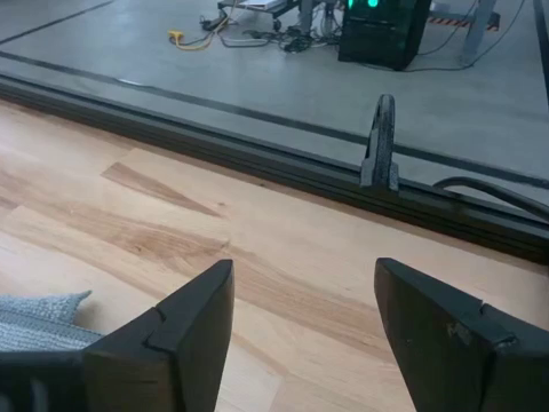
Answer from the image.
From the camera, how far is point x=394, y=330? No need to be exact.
About 4 inches.
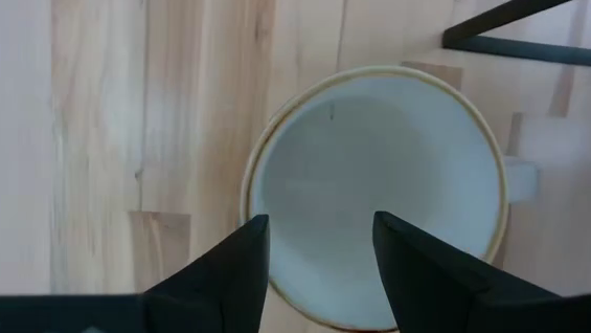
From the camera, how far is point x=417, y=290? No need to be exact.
About 3 inches.
